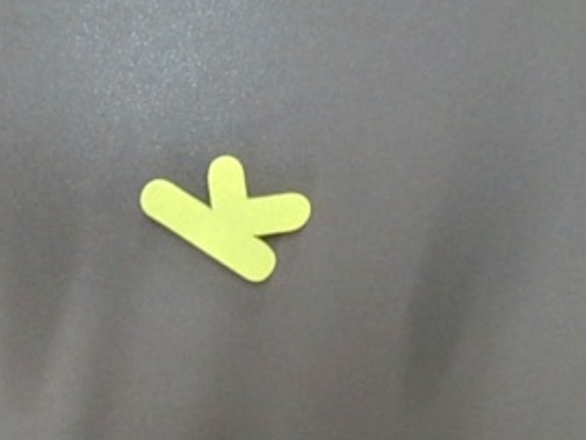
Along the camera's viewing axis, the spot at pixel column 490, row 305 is 19cm out.
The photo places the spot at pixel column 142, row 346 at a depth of 18cm.
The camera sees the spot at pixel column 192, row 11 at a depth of 18cm.
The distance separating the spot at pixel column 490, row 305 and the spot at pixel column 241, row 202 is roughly 6cm.
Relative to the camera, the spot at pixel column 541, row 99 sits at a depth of 19cm.
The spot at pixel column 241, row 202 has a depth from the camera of 17cm.
